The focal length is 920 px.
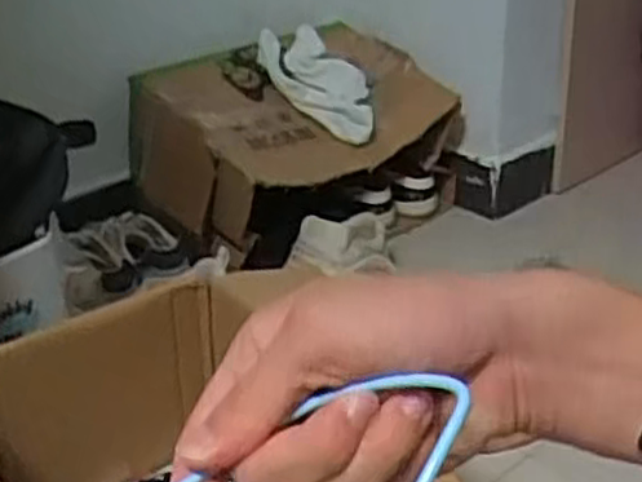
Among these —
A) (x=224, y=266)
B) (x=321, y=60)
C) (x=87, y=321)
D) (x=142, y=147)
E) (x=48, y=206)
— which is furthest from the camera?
(x=321, y=60)

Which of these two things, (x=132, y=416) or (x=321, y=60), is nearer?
(x=132, y=416)

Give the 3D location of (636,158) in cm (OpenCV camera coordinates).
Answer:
(66.5, -17.5, 194.0)

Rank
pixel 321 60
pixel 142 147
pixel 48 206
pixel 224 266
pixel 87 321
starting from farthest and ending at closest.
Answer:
pixel 321 60, pixel 142 147, pixel 224 266, pixel 48 206, pixel 87 321

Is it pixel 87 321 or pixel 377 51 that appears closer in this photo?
pixel 87 321

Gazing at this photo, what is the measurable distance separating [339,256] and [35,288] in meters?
0.627

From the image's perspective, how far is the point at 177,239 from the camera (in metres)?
1.427

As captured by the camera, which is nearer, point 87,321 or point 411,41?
point 87,321

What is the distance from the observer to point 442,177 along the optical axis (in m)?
1.748

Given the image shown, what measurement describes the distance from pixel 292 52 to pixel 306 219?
0.454m

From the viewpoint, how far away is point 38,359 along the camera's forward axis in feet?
2.539

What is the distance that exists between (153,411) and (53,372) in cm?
11.3

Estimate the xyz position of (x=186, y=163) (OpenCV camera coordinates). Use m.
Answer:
(-0.207, -0.119, 1.413)

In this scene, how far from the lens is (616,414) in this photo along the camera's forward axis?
30.4 cm

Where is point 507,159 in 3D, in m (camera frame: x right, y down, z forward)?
(0.343, -0.150, 1.696)

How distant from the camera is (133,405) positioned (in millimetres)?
852

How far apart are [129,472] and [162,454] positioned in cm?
3.3

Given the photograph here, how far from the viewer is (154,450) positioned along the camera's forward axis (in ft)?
2.868

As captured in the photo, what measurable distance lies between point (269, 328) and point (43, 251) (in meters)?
0.581

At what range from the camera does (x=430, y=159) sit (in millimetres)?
1676

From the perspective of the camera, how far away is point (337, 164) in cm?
148.7

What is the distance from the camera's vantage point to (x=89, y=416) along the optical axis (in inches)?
32.65

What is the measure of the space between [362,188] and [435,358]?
4.315 ft
